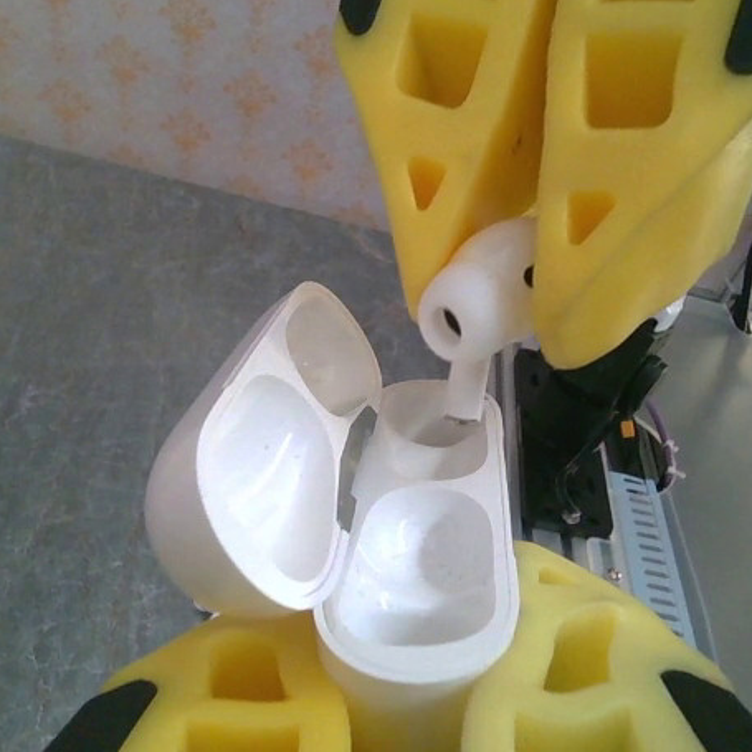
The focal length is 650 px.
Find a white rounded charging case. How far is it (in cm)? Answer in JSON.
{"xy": [410, 590], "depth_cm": 7.3}
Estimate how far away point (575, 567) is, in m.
0.083
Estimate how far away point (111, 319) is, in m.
0.540
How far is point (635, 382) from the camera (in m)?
0.449
